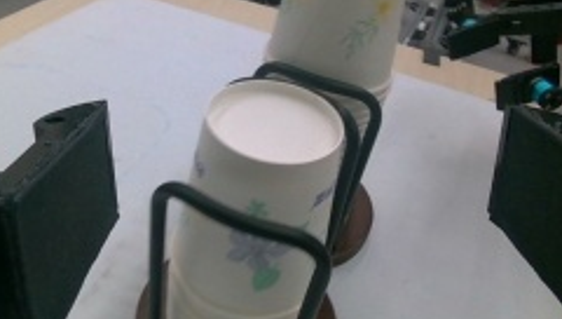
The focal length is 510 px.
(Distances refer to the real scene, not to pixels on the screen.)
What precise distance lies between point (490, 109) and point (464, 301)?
254 millimetres

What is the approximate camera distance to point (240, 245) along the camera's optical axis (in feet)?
0.66

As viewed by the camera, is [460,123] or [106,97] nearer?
[106,97]

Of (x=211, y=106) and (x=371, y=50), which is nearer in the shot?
(x=211, y=106)

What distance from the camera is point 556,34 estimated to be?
37.2cm

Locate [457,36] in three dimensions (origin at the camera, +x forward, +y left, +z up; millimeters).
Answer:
(385, -133, 93)

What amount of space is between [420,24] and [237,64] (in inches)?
65.68

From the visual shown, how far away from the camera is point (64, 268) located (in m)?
0.08

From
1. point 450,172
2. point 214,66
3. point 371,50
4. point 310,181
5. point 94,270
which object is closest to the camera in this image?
point 310,181

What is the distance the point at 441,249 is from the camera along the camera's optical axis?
35.5 cm

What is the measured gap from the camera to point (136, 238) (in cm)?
32.1

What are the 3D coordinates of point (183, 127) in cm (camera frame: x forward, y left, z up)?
(41.6, 8.0, 2.6)

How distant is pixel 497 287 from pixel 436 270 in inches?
1.55

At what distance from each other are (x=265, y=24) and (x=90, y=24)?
0.21 metres

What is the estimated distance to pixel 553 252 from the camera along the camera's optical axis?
0.09 metres

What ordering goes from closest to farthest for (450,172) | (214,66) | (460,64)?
(450,172) → (214,66) → (460,64)

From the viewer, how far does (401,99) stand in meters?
0.51

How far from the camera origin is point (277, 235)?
6.65 inches

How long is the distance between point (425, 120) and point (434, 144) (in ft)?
0.12

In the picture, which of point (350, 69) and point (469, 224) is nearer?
point (350, 69)

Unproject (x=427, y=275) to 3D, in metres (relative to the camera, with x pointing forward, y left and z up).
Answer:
(0.336, -0.093, -0.074)

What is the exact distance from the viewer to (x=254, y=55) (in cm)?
53.2
